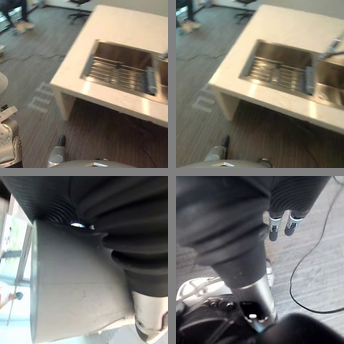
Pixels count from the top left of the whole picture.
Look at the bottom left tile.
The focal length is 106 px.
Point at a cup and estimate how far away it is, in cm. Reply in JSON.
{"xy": [74, 291], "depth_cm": 6.1}
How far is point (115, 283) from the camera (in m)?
0.072
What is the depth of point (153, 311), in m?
0.066
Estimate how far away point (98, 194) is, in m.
0.045
